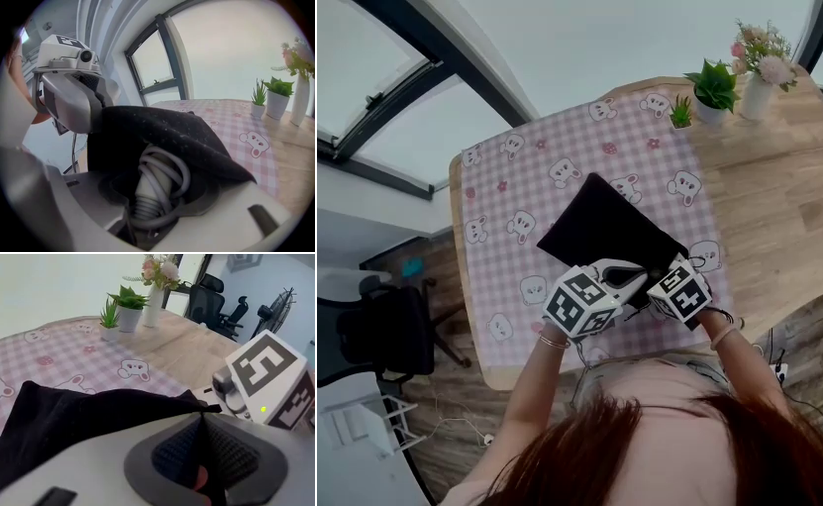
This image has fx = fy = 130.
> What's the distance from my viewpoint to point (251, 427)? Round it.
About 0.07 m.
> how far away is point (250, 257) from the camera in this shot
Round it.
About 1.47 m.
> Checking: how far is point (169, 363) from my camera right now? Round it.
About 0.42 m.
